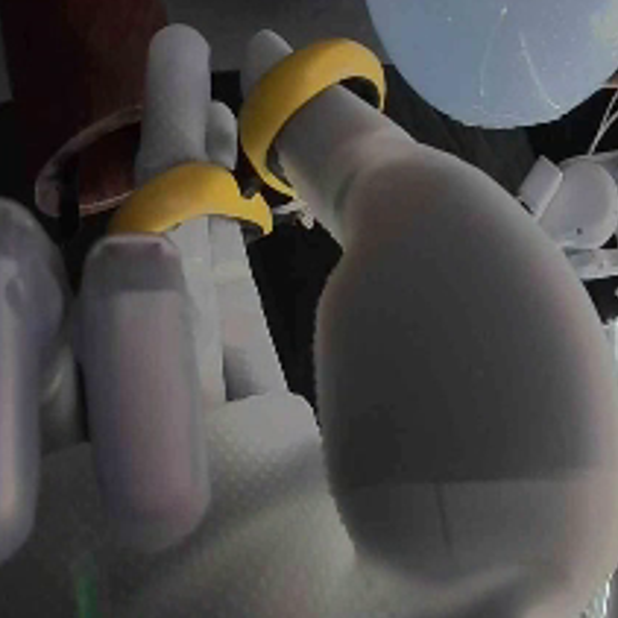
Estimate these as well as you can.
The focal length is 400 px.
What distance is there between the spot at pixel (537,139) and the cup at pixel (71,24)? Approximately 2725 mm.
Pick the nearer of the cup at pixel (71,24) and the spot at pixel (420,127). The cup at pixel (71,24) is closer.
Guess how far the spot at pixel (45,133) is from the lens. Somewhere near 114 mm.
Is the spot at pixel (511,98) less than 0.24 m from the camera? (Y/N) Y
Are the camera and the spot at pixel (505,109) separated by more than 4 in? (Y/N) Y
